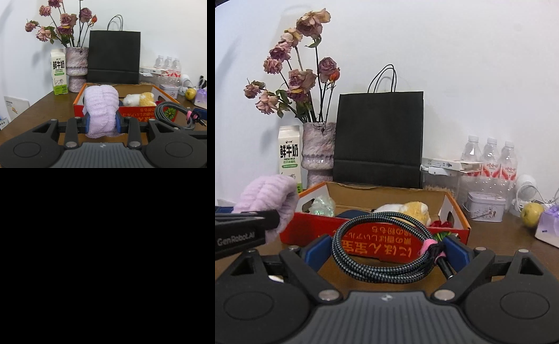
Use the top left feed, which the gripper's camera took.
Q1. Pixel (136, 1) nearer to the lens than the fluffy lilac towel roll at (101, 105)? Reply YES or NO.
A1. NO

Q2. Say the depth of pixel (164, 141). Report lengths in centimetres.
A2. 5.5 centimeters or so.

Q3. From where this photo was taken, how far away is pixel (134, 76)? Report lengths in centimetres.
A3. Estimated at 51.7 centimeters.

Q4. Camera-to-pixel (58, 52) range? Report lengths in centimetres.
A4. The depth is 50.4 centimeters.

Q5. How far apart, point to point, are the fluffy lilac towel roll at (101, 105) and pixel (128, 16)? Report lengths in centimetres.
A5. Looks like 61.2 centimeters.

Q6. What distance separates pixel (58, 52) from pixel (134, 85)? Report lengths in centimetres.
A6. Close to 41.2 centimeters.

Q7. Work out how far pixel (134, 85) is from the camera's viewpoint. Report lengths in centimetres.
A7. I'd estimate 49.3 centimeters.

